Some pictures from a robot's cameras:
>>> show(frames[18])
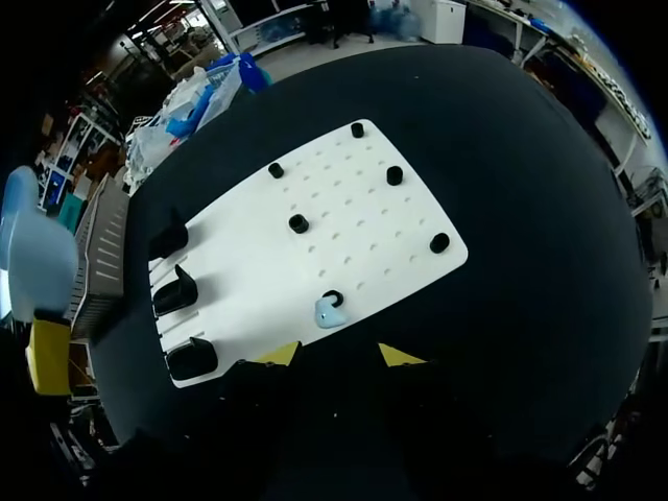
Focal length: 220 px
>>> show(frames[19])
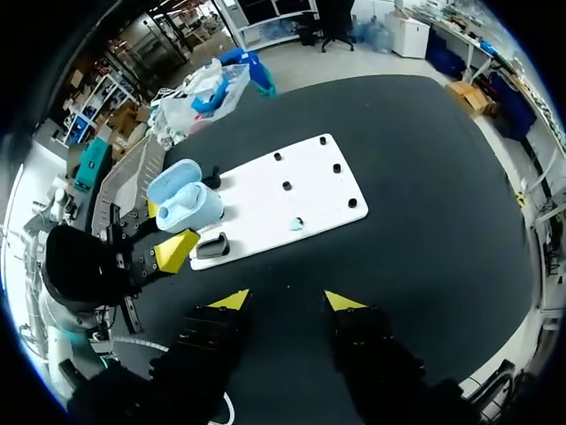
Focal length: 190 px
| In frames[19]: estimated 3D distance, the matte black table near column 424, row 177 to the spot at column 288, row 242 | 25 centimetres. |
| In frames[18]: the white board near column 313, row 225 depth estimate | 16 centimetres. |
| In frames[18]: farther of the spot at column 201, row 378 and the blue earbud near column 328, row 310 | The spot at column 201, row 378. |
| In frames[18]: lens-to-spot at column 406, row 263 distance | 14 centimetres. |
